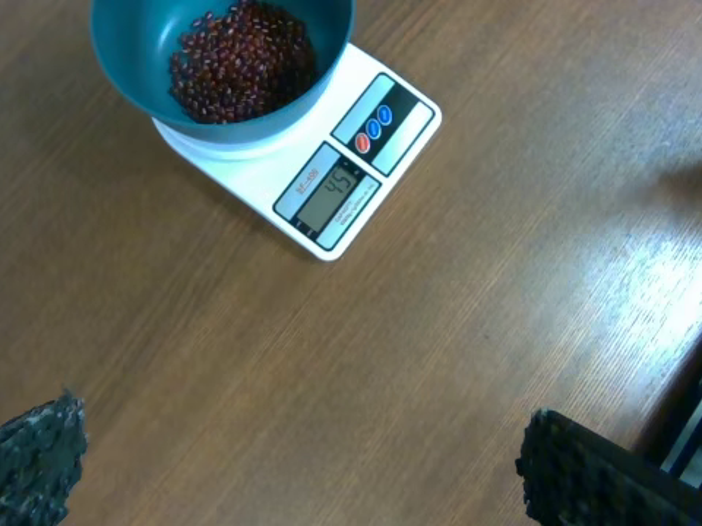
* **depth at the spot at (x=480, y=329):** 36.4 cm.
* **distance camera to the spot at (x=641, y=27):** 41.9 cm.
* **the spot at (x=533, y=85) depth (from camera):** 40.4 cm.
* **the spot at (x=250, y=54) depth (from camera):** 34.7 cm.
